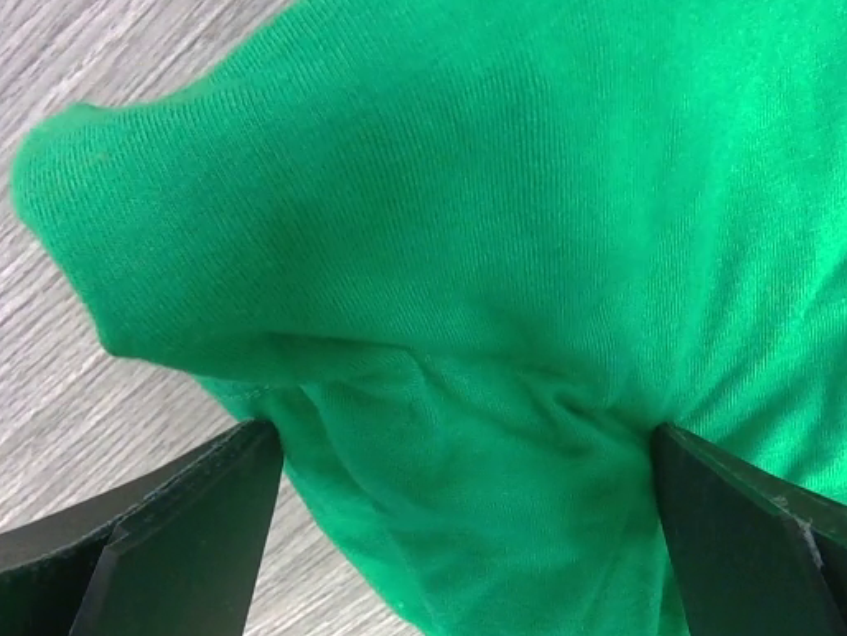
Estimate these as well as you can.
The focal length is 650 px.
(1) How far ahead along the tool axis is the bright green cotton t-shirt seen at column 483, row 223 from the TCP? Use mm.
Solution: 13 mm.
